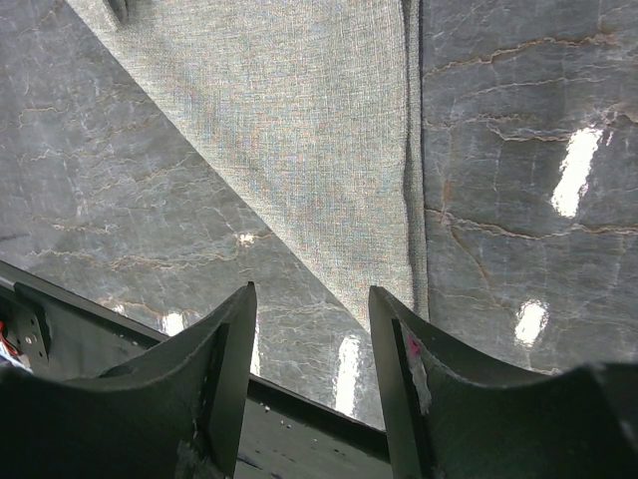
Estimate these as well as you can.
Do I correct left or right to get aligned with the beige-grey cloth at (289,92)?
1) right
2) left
2
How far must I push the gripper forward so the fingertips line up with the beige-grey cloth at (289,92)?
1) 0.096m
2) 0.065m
1
